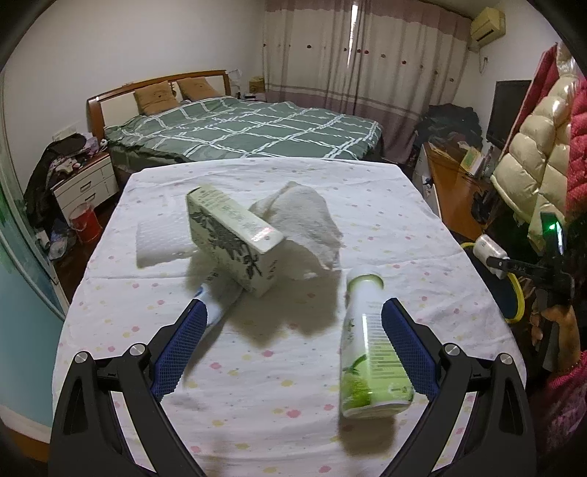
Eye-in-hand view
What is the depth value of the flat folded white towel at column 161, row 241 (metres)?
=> about 0.257 metres
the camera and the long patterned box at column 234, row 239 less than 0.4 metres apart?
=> yes
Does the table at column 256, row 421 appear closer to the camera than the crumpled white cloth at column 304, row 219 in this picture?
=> yes
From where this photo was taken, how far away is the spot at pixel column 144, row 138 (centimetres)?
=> about 121.1 centimetres
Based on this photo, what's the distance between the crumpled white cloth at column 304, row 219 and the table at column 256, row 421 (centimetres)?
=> about 18.9 centimetres
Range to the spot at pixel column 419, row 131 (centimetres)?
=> about 185.7 centimetres
